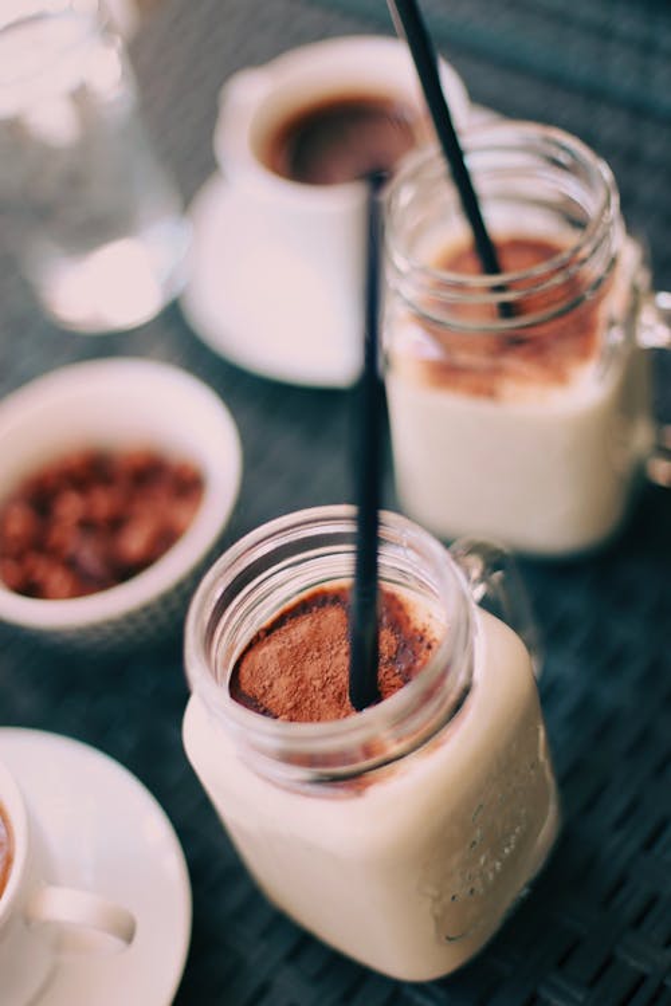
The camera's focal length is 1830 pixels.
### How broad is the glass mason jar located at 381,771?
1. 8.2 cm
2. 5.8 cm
1

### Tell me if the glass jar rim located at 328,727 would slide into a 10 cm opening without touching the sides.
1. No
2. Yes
2

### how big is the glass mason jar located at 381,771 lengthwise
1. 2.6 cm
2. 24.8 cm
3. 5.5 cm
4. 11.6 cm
4

